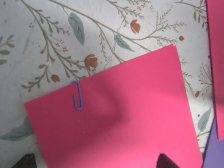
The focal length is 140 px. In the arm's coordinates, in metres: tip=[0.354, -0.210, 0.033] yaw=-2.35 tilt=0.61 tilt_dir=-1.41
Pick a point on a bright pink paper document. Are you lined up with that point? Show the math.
Bright pink paper document: at (121, 130)
Where the gripper would land if it went straight down: (85, 149)
Error right in the image ≈ 0.033 m
Error up in the image ≈ 0.010 m
Image right, in the arm's axes = (cos(yaw), sin(yaw)) = (cos(-2.35), sin(-2.35)) = (-0.703, -0.711)
Image up, in the arm's axes = (-sin(yaw), cos(yaw)) = (0.711, -0.703)
Move = error right × image right + error up × image up = 0.033 × (-0.703, -0.711) + 0.010 × (0.711, -0.703) = (-0.016, -0.030) m
New position = tip + move = (0.354, -0.210) + (-0.016, -0.030) = (0.338, -0.240) m
Distance to move = √((-0.016)² + (-0.030)²) = 0.034 m
Lined up (within 0.02 m)? 0.034 ≥ 0.02, so no
